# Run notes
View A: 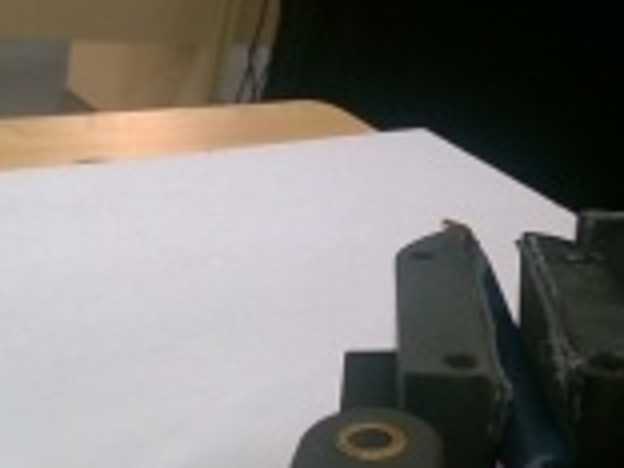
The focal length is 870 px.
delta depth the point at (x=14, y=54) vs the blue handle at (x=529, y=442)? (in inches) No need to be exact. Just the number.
95
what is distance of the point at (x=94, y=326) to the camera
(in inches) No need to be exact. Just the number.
13
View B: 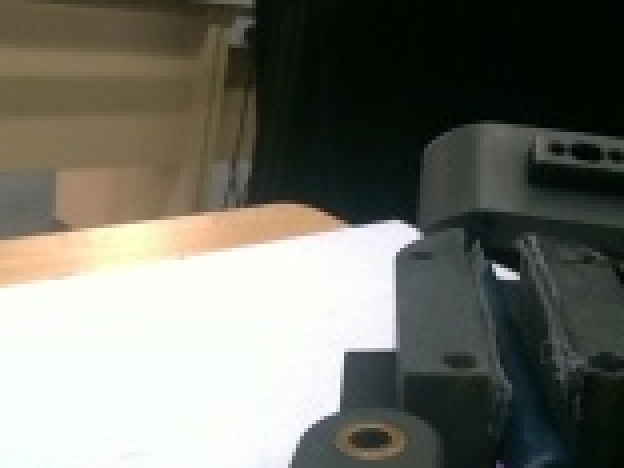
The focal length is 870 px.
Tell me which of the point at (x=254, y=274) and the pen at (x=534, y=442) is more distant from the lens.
point at (x=254, y=274)
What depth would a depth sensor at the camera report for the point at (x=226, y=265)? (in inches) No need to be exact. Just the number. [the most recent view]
20
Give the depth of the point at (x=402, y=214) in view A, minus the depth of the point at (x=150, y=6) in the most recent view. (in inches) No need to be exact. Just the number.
-51
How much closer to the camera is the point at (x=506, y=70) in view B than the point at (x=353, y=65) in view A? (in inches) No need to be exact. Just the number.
9
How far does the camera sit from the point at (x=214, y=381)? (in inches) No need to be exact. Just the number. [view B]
15
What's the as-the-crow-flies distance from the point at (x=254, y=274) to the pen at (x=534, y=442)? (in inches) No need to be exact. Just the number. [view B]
17
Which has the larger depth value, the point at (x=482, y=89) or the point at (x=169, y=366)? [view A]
point at (x=482, y=89)
